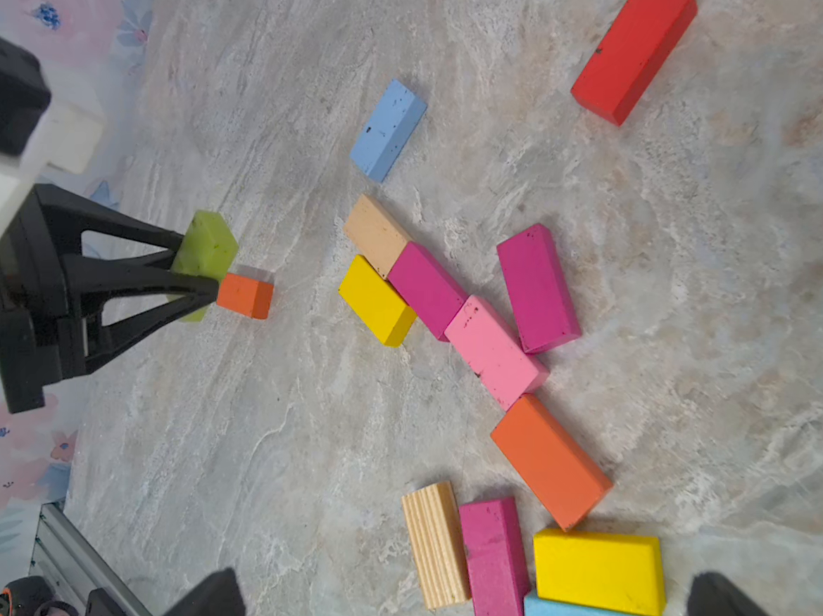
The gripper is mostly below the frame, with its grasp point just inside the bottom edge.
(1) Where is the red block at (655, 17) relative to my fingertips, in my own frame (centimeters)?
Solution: 9 cm right, 11 cm up and 21 cm forward, gripper frame.
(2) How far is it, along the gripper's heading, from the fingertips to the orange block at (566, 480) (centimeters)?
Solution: Something like 11 cm.
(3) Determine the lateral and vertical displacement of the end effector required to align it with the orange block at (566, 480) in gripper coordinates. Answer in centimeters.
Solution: The alignment correction needed for the orange block at (566, 480) in the tool frame is 4 cm right and 8 cm down.
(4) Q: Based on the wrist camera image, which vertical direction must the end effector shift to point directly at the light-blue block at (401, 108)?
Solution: Up.
